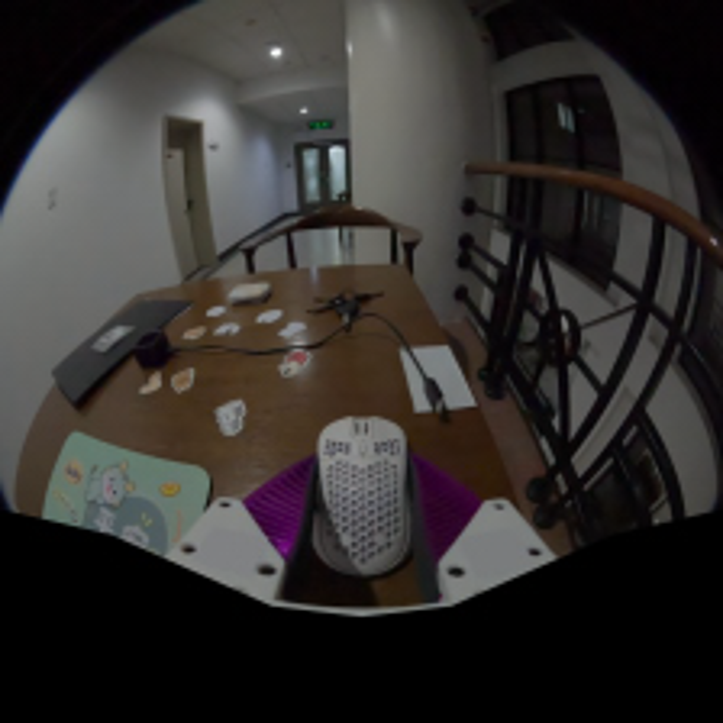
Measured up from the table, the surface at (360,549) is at 2.9 centimetres.
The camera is 18.6 centimetres above the table.
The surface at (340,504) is 5.0 centimetres above the table.
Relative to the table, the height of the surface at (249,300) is 0.0 centimetres.
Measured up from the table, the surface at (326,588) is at 0.0 centimetres.
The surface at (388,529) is 3.6 centimetres above the table.
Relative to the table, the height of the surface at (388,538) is 3.2 centimetres.
